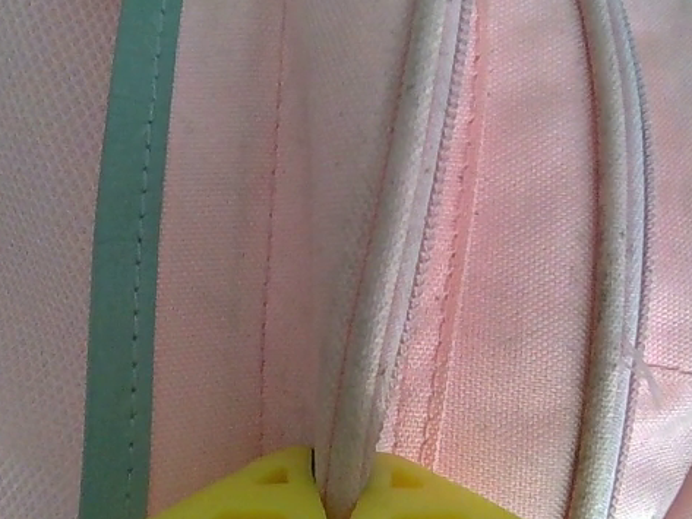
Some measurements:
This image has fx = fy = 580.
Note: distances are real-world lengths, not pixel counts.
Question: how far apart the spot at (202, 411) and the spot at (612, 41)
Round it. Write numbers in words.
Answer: ten centimetres

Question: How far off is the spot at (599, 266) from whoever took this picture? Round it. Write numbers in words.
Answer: ten centimetres

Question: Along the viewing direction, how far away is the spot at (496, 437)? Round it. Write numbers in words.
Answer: ten centimetres

